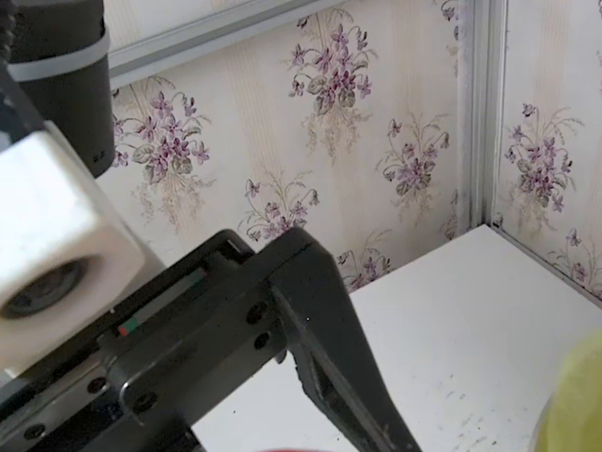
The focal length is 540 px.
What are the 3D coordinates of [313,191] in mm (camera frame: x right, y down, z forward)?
(17, -41, 760)

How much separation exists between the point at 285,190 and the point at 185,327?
1.940ft

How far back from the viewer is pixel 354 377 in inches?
5.95

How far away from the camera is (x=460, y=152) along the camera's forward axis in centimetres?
84.1

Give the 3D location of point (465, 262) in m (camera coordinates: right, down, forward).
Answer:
(0.241, 0.053, 0.804)

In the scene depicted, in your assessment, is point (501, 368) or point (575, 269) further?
point (575, 269)

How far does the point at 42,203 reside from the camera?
86mm

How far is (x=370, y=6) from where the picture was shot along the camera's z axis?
68.0 centimetres

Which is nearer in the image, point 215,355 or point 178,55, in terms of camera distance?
point 215,355

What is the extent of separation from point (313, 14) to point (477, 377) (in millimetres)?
446

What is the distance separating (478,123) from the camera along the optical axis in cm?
80.2

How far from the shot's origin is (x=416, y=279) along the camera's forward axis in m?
0.797

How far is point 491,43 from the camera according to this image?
0.739 meters

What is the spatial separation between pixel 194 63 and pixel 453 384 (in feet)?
1.511

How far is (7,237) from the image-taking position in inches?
3.29

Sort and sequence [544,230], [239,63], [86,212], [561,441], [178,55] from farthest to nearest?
[544,230] → [239,63] → [178,55] → [561,441] → [86,212]

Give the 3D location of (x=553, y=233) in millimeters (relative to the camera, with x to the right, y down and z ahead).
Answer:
(351, 13, 770)

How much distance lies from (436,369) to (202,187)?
0.360 metres

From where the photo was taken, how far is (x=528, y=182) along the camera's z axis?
782 mm

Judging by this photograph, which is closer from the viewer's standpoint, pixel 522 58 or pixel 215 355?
pixel 215 355

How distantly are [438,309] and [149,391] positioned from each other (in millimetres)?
640

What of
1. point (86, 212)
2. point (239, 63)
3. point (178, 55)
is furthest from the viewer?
point (239, 63)

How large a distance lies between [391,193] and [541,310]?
0.256m
